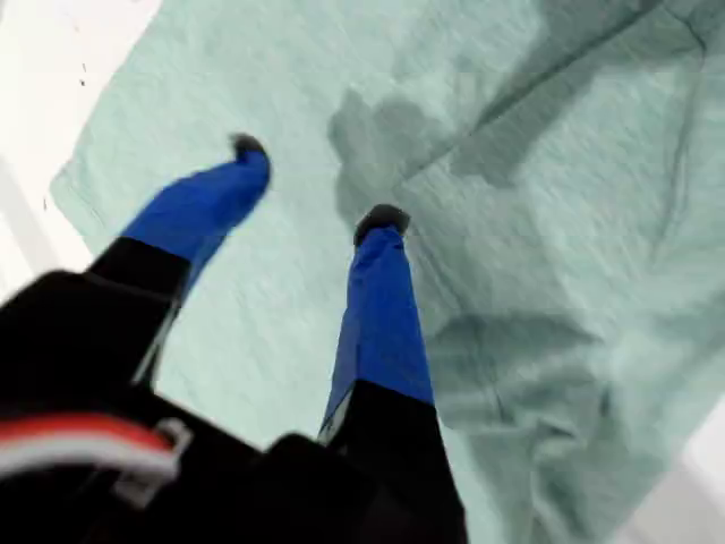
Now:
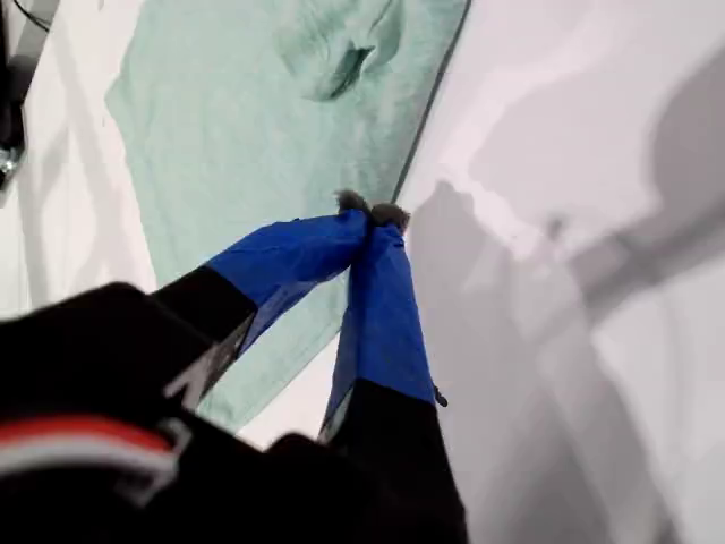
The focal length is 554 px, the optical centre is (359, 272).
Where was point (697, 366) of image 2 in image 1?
out of view
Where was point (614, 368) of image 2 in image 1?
out of view
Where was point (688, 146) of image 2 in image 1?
out of view
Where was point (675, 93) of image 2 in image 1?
out of view
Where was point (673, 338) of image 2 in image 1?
out of view
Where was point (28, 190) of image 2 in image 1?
out of view
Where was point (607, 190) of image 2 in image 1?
out of view
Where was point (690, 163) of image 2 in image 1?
out of view
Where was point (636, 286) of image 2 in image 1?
out of view
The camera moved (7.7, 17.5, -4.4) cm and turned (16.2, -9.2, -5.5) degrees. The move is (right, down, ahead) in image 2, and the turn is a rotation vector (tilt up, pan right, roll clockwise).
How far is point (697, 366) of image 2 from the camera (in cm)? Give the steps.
In image 1: out of view, so can't triangulate
Depth ≈ 16.3 cm
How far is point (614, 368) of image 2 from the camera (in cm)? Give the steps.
In image 1: out of view, so can't triangulate
Depth ≈ 17.9 cm
